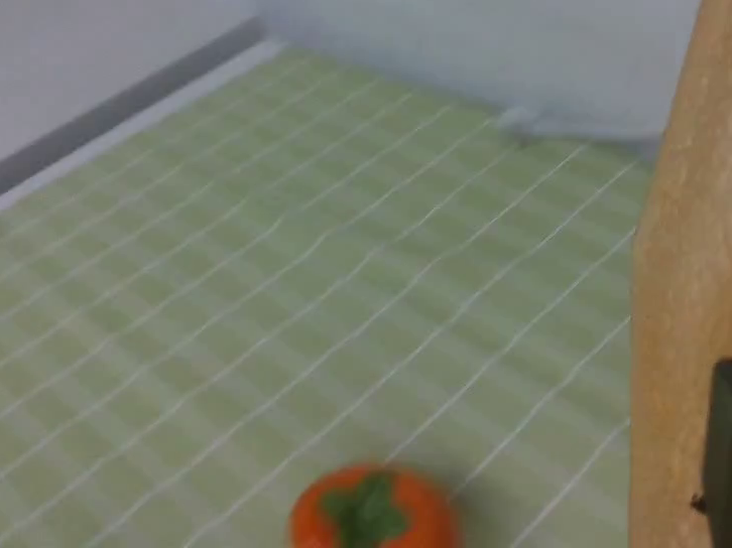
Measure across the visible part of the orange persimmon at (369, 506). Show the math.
True span ≈ 8.8 cm
Opposite edges: (294, 506), (450, 506)
Span in the image = 450 - 294 = 156 px
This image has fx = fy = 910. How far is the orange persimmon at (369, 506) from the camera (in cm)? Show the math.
Distance from the camera = focal length * true span / span in the image = 910 * 8.8 / 156 = 51.3 cm
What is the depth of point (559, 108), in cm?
78.8
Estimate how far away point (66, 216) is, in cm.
80.1
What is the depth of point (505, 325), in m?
0.614
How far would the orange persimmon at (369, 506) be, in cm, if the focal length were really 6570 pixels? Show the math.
Distance from the camera = focal length * true span / span in the image = 6570 * 8.8 / 156 = 370.6 cm
